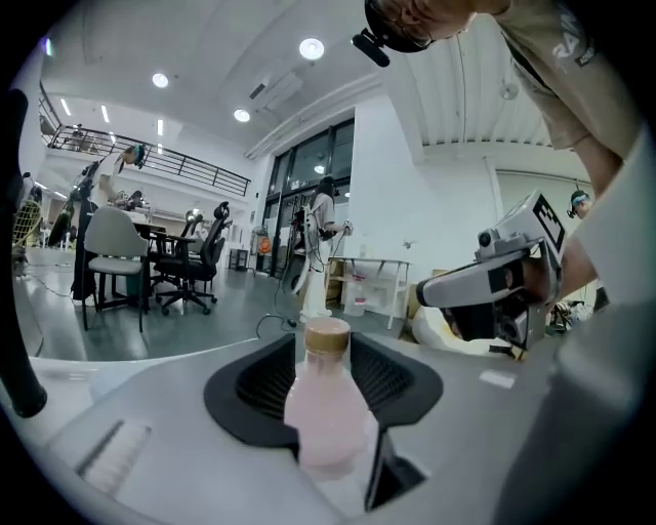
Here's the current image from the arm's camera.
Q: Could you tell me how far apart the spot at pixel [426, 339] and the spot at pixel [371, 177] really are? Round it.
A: 2.6 m.
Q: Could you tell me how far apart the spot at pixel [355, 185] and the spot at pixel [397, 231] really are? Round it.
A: 1.2 m.
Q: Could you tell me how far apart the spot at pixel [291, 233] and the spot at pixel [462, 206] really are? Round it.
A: 3.8 m.
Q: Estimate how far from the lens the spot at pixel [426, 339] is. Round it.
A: 1.2 m.
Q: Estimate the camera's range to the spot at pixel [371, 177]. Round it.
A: 2.5 m.
